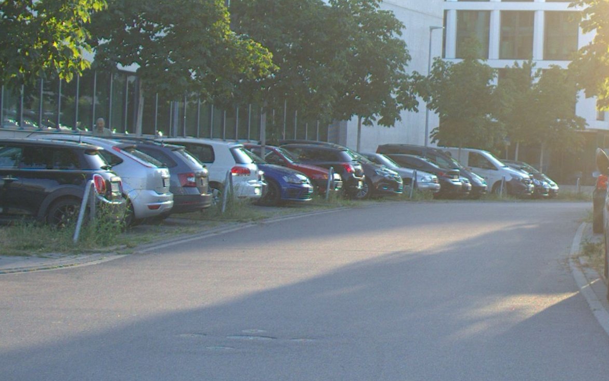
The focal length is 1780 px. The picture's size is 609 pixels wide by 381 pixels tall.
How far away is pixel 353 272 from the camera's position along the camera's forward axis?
71.0 feet

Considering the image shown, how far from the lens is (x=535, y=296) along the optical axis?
1864 centimetres

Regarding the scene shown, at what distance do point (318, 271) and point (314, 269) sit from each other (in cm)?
17

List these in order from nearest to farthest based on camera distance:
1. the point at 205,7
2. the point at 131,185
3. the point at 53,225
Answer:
the point at 53,225, the point at 131,185, the point at 205,7

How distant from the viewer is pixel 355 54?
45.4 m

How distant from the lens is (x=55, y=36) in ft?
80.0

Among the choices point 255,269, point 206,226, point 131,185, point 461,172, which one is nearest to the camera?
point 255,269

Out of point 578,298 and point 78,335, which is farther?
point 578,298

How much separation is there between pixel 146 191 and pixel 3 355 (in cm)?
1559

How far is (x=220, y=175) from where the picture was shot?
31266 mm

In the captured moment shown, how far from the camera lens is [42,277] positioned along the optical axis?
20220 millimetres

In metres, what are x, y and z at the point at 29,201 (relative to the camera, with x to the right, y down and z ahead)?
(-3.97, 0.16, 25.91)

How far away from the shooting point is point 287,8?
145ft

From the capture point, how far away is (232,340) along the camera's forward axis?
556 inches

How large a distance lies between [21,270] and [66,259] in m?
1.40

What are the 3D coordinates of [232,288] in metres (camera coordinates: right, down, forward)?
(-0.78, 1.04, 19.21)

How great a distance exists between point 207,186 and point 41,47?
7.25 meters

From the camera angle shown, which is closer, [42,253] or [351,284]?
[351,284]

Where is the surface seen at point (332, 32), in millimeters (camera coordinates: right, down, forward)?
(675, -3837, 43420)

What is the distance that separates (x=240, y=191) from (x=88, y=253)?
10.5m

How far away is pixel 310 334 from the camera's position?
1457cm

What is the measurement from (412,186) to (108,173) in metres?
25.6

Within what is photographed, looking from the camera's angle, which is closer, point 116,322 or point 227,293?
point 116,322
